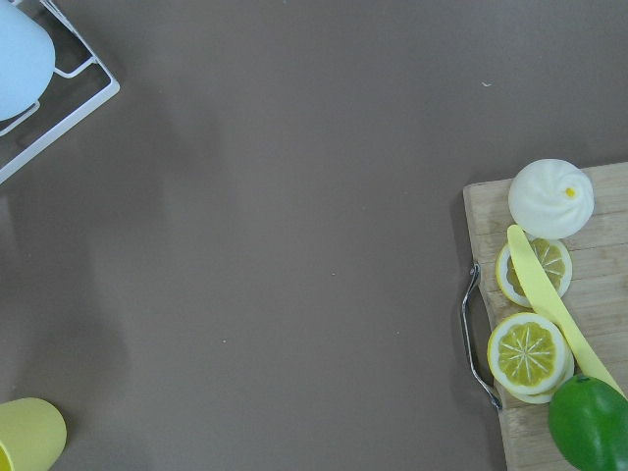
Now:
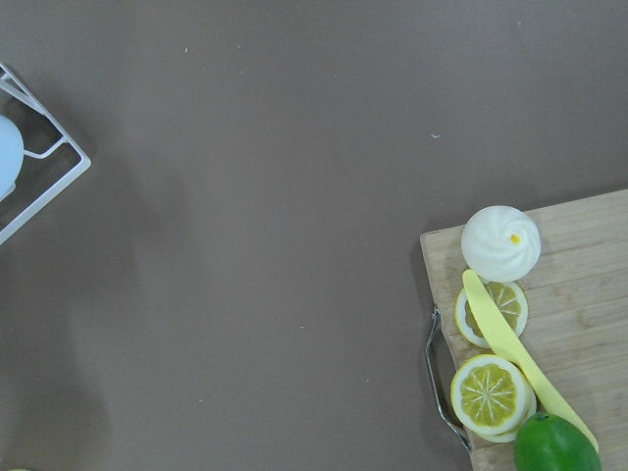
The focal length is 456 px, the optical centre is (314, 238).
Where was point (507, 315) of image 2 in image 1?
[551, 274]
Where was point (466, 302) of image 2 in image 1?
[509, 258]
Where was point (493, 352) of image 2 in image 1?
[534, 311]
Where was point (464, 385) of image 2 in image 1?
[502, 342]
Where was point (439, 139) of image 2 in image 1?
[490, 87]
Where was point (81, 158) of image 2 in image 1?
[111, 81]
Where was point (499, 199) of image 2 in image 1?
[550, 154]
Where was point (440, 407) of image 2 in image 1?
[472, 364]
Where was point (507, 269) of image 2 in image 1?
[558, 224]
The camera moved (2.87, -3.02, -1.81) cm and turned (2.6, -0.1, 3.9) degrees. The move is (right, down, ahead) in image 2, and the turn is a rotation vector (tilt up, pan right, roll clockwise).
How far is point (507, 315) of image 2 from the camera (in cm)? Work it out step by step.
Same point in image 1: (551, 274)
Lens distortion: small
With the camera's turn undone = (551, 274) rotated by (-2.6, 0.1, -3.9) degrees = (556, 279)
Disparity in x = 556 - 507 = 49 px
Pixels from centre = 556 - 314 = 242 px
Depth = (focal length · move right - pixels from centre · move ahead) / disparity = (456 · 2.87 - 242 · (-1.81)) / 49 = (1308.72 - (-438.02)) / 49 = 1746.74 / 49 = 35.6 cm
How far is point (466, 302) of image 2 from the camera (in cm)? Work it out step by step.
Same point in image 1: (509, 258)
Lens distortion: small
With the camera's turn undone = (509, 258) rotated by (-2.6, 0.1, -3.9) degrees = (512, 265)
Disparity in x = 512 - 466 = 46 px
Pixels from centre = 512 - 314 = 198 px
Depth = (focal length · move right - pixels from centre · move ahead) / disparity = (456 · 2.87 - 198 · (-1.81)) / 46 = (1308.72 - (-358.38)) / 46 = 1667.1 / 46 = 36.2 cm
